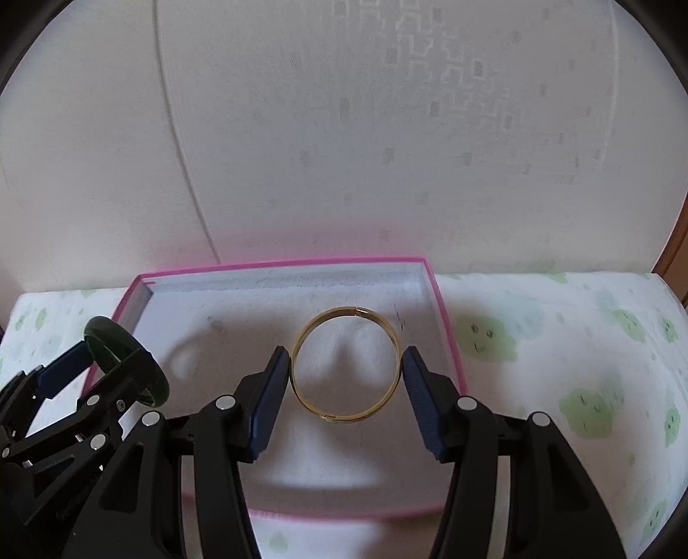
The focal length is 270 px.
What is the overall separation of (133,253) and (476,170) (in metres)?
0.353

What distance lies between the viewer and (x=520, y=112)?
13.4 centimetres

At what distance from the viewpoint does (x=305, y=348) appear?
7.71 inches

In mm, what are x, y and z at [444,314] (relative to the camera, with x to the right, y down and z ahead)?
(72, 18, 178)

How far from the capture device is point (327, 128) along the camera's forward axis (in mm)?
159

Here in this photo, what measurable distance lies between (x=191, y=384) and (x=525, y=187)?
325 mm

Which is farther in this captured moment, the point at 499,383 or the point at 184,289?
the point at 184,289

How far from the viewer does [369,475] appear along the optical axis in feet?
0.426

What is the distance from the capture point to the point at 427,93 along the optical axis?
13.6cm

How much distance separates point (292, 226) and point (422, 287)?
0.401ft

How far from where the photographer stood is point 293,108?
0.481ft

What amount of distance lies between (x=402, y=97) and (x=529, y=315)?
0.214 m

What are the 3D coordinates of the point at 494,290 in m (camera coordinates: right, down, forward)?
(0.146, 0.002, 0.227)

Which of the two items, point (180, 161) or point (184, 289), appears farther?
point (184, 289)

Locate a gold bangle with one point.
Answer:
(301, 339)

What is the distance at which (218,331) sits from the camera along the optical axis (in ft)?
0.681

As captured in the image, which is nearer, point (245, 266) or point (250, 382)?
point (250, 382)

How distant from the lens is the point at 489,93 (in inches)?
5.07
